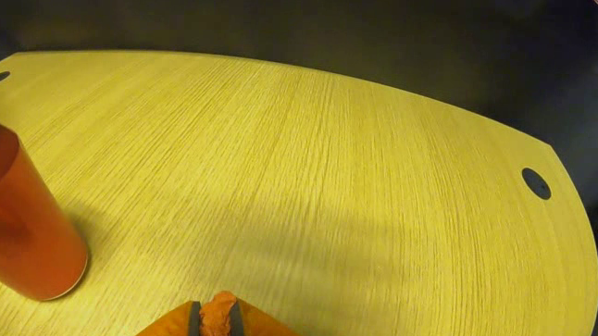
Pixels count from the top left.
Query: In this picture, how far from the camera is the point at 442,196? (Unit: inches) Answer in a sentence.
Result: Relative to the camera, the point at 442,196 sits at a depth of 9.5 in.
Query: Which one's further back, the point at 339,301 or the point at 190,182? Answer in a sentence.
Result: Given the point at 339,301 and the point at 190,182, the farther one from the lens is the point at 190,182.
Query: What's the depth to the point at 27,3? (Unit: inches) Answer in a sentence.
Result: The estimated depth of the point at 27,3 from the camera is 10.4 in.
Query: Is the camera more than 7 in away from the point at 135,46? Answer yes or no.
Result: Yes.
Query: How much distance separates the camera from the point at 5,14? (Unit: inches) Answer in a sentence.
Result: Relative to the camera, the point at 5,14 sits at a depth of 10.5 in.
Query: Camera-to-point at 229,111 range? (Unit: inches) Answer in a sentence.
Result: The camera is separated from the point at 229,111 by 11.0 in.
